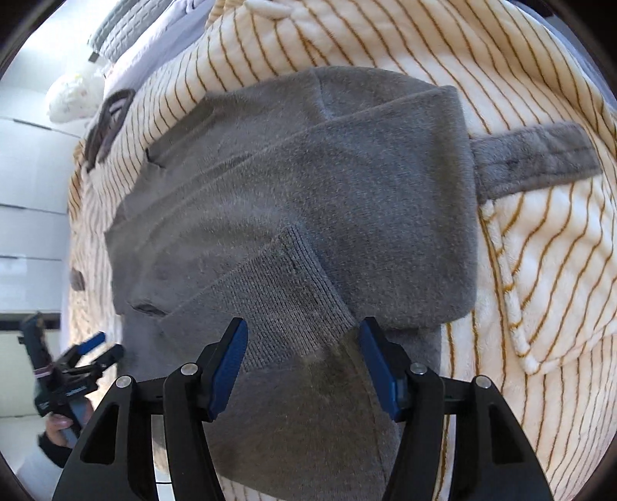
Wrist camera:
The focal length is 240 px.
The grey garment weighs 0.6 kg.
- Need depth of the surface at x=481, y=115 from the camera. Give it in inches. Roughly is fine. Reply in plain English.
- Close to 4 in.
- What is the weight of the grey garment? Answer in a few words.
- 0.6 kg
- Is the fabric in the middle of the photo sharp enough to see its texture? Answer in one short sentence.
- Yes, the fabric in the middle is clear enough to show its texture.
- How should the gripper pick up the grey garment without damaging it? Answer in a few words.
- Pinch a fold gently and lift slowly.
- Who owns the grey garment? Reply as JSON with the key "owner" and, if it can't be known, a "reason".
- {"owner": null, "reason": "The photo can't show who owns the garment."}
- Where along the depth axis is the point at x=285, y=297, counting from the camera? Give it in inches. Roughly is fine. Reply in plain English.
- The depth is 6 in.
